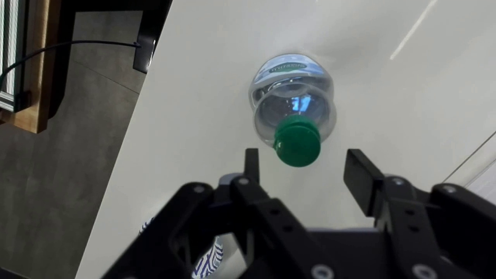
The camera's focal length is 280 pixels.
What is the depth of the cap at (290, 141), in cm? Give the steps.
Actual size ≈ 2.8 cm
Endpoints: (274, 141), (320, 141)
Size in the image = 320 - 274 = 46 px
Distance from the camera = focal length × actual size / size in the image = 280 × 2.8 / 46 = 17.0 cm
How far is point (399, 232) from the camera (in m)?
0.085
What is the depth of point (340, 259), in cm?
8.3
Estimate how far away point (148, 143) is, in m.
0.458
